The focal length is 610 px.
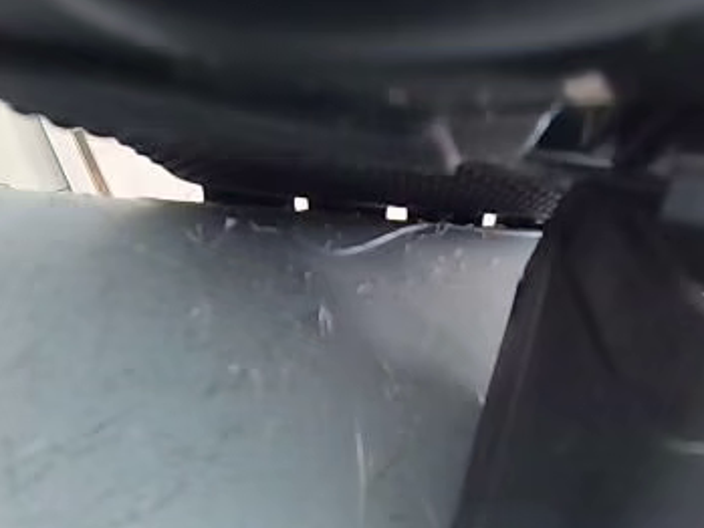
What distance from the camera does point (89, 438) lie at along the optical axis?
0.248ft

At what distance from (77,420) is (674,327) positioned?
0.07m

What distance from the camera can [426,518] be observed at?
75 millimetres

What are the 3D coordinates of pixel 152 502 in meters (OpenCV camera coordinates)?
(-0.024, 0.029, 0.074)

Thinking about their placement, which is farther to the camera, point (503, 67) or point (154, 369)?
point (154, 369)

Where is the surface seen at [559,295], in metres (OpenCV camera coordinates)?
(0.020, 0.003, 0.058)

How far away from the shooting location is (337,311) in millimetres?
84

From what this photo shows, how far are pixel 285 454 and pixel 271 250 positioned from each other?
0.03m

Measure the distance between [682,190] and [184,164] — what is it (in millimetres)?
57

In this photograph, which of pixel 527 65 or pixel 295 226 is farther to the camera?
pixel 295 226

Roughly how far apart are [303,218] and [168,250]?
1.8 cm

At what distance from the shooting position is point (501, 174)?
78mm

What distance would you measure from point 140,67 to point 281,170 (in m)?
0.03

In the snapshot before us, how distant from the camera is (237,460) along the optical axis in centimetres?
7.6

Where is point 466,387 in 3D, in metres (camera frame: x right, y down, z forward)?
(0.016, 0.017, 0.081)

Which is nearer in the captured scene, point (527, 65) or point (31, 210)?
point (527, 65)

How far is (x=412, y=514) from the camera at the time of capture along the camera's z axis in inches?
2.97

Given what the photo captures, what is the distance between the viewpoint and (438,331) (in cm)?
8.4

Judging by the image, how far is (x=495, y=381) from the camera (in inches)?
2.70

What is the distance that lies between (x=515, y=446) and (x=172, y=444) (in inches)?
1.63

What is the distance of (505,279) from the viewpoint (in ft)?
0.29
